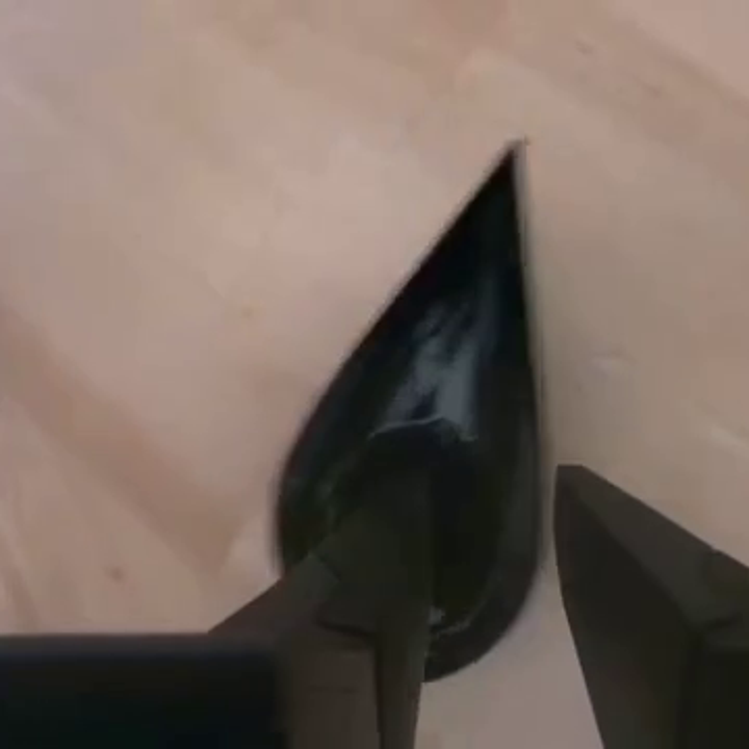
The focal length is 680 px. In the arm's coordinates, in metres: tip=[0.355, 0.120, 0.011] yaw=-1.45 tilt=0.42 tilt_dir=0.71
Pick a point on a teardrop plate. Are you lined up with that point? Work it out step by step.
Teardrop plate: at (423, 396)
Spot straight below the gripper: (509, 482)
Offset right in the picture ~ -0.015 m
Offset up in the picture ~ 0.016 m
Picture right, in the arm's axes = (cos(yaw), sin(yaw)) = (cos(-1.45), sin(-1.45)) = (0.121, -0.993)
Picture up, in the arm's axes = (-sin(yaw), cos(yaw)) = (0.993, 0.121)
Move = offset right * picture right + offset up * picture up = -0.015 * (0.121, -0.993) + 0.016 * (0.993, 0.121) = (0.014, 0.017) m
Goal = tip + move = (0.355, 0.120) + (0.014, 0.017) = (0.369, 0.137) m
Distance to move = sqrt(0.014**2 + 0.017**2) = 0.022 m
Lined up (within 0.02 m)? 0.022 >= 0.02, so no
